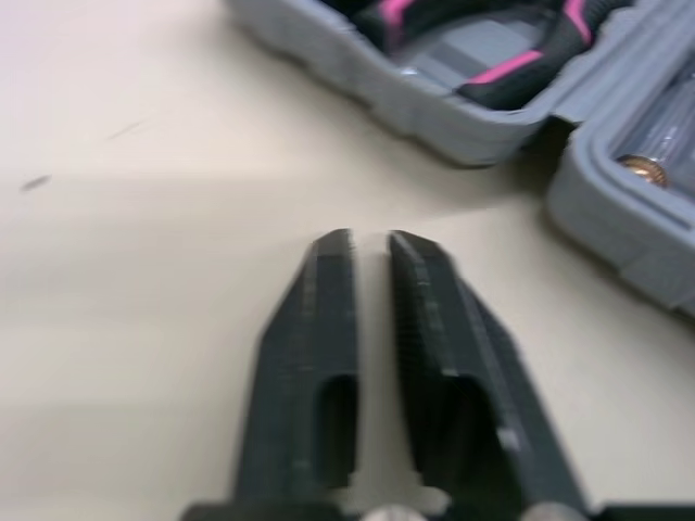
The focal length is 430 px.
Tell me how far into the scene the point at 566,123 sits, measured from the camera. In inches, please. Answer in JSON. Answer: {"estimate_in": 4.3}
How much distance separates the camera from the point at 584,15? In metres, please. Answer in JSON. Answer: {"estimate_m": 0.127}
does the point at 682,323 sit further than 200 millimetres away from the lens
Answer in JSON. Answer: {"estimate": false}
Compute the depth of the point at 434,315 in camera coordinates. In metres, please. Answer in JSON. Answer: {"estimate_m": 0.066}
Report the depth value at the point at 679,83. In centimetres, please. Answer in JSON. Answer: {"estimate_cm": 12.6}
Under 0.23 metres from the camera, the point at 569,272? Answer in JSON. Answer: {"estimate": true}
